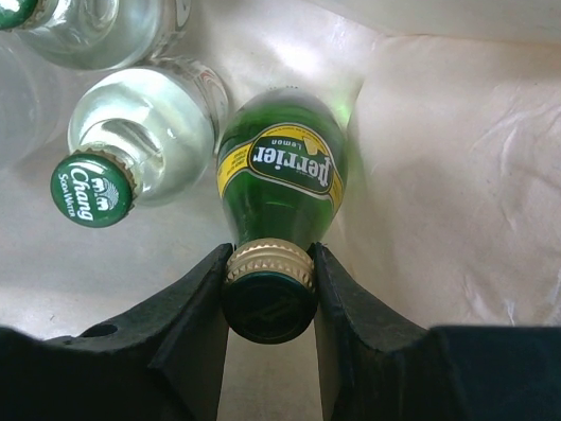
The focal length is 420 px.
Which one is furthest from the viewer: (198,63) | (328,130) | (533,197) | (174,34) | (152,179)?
(198,63)

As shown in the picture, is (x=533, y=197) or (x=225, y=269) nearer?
(x=533, y=197)

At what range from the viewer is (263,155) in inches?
6.77

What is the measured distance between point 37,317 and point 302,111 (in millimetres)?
137

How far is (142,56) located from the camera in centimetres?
19.0

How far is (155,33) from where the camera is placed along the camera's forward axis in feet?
0.611

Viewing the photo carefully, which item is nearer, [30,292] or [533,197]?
[533,197]

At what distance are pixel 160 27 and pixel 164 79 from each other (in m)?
0.025

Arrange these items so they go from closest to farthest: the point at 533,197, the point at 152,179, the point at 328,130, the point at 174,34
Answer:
the point at 533,197, the point at 152,179, the point at 328,130, the point at 174,34

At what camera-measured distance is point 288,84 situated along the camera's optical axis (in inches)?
11.11

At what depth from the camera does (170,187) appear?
0.598 feet

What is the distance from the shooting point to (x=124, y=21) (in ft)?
0.538

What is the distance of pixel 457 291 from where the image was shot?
0.115 metres

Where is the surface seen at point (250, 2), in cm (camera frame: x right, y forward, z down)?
(-1.9, 26.2, -13.2)

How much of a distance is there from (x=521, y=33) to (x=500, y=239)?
6.0cm

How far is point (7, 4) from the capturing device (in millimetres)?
115

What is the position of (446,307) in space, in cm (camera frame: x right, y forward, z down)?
(4.7, 11.7, 2.7)

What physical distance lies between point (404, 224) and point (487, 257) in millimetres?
39

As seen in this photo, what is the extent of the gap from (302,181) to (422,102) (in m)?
0.057

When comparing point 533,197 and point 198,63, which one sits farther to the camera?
point 198,63

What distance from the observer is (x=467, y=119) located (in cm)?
12.7

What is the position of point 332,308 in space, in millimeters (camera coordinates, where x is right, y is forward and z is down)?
(11, 89, 21)
